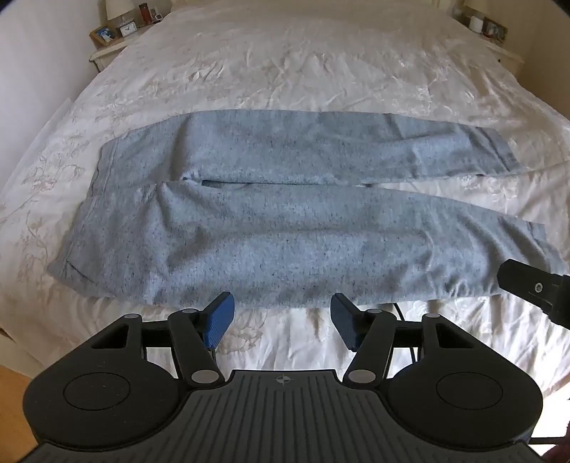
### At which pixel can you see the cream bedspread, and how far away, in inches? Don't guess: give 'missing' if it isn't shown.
(x=285, y=71), 20.6 in

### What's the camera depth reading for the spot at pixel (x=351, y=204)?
approx. 13.5 in

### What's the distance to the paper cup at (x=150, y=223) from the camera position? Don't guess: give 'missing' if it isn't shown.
missing

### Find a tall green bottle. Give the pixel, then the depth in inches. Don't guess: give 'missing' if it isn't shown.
missing

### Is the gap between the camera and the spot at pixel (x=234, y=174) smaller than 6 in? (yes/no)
no

